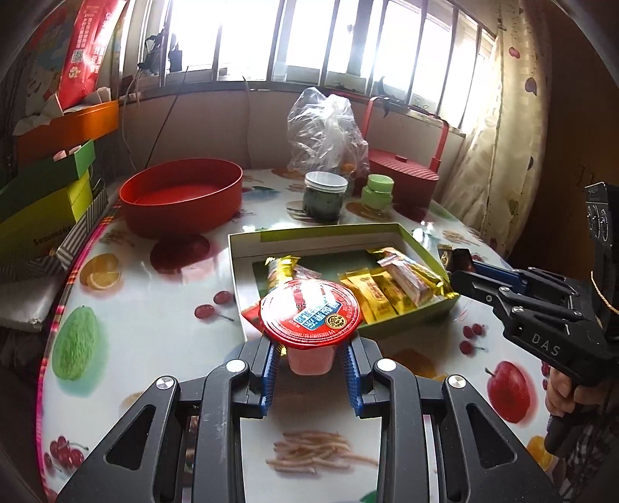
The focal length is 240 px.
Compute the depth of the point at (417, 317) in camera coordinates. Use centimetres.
22.1 centimetres or so.

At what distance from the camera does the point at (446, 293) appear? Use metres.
The depth is 0.234 metres.

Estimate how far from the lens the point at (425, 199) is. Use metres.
About 0.507 metres from the camera.

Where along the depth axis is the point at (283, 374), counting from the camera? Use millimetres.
Maybe 182 millimetres.

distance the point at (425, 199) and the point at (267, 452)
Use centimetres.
The distance is about 56.8 centimetres.

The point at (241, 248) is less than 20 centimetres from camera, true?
no

